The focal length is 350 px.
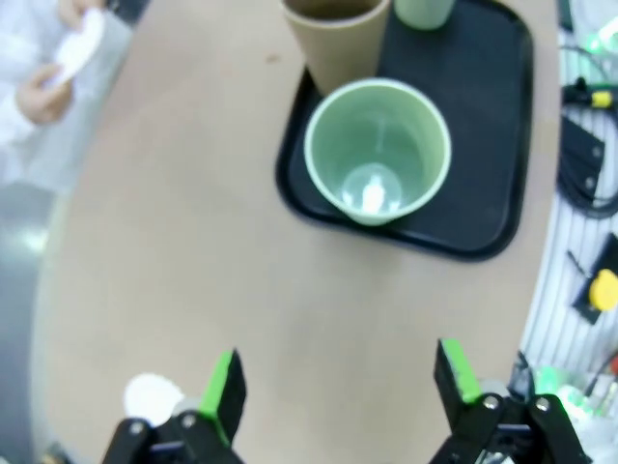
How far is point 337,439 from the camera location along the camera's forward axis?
0.338 metres

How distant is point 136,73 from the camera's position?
0.380 m

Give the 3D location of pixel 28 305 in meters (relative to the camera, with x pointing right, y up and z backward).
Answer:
(-0.360, -0.087, -0.357)

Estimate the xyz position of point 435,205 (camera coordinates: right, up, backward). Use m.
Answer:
(0.144, 0.037, -0.357)

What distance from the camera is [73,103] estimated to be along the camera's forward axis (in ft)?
1.245

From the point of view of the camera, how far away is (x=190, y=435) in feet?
0.273

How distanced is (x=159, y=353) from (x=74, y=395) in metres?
0.149

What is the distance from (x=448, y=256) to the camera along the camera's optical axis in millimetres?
349

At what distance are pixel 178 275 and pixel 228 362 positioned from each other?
0.858 feet

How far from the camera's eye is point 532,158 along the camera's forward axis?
1.162 ft

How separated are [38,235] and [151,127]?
20.7cm

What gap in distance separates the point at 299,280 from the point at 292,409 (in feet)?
0.453

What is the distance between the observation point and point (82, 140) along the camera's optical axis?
0.374 m

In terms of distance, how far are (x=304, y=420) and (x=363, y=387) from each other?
0.073m

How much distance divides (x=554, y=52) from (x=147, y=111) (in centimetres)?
57.3

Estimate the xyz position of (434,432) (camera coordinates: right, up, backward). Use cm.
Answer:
(14.9, -21.8, -33.7)

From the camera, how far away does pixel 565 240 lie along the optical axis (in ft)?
1.359

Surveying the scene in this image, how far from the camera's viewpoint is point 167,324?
35.3cm
